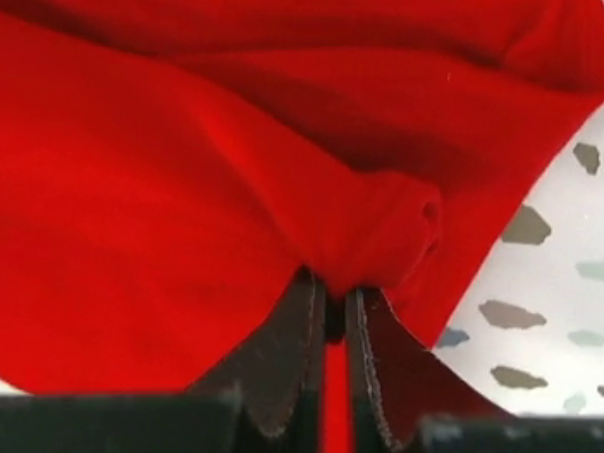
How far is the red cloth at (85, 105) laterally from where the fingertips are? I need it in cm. 6.5 cm left
